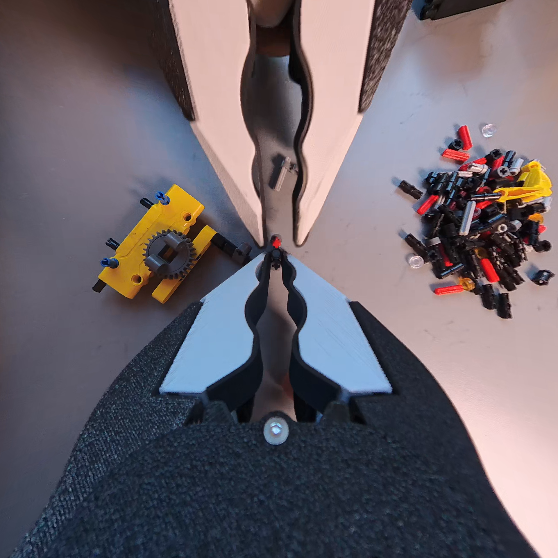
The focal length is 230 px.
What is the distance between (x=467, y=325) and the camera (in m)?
0.148

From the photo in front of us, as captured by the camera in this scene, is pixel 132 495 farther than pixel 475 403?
No

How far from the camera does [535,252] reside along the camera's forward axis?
15.3 cm

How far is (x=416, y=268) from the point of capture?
152mm

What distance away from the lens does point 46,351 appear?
5.87 inches

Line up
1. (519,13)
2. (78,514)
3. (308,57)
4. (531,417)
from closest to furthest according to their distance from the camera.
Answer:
(78,514) < (308,57) < (531,417) < (519,13)

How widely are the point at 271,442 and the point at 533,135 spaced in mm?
248

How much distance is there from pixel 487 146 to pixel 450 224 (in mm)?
71

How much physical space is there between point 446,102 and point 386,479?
0.224m

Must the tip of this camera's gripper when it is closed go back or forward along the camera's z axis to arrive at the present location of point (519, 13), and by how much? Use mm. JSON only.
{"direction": "forward", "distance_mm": 18}

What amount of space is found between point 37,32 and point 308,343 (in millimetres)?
293

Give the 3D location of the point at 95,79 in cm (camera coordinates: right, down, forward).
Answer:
(-13.2, -14.4, 16.9)

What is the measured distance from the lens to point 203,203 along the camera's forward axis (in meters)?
0.159

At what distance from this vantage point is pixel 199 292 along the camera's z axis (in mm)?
153

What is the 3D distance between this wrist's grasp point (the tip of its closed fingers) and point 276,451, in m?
0.115

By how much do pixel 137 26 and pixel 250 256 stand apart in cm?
19.3

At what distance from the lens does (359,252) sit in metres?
0.154

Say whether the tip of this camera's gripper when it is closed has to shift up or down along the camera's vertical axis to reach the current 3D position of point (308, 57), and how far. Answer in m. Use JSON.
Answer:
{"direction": "up", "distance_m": 0.064}

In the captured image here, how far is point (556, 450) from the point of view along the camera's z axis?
140 millimetres

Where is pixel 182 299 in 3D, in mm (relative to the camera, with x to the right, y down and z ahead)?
(-62, 13, 152)

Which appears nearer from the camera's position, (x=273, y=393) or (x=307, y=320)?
(x=307, y=320)

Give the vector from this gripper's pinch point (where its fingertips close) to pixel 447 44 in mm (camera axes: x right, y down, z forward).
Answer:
(121, -155, 17)

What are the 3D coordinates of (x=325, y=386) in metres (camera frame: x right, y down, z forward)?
(0.013, 0.030, 0.067)

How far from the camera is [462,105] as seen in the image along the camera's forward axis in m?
0.164

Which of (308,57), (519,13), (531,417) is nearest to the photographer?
(308,57)

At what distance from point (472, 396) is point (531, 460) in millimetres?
48
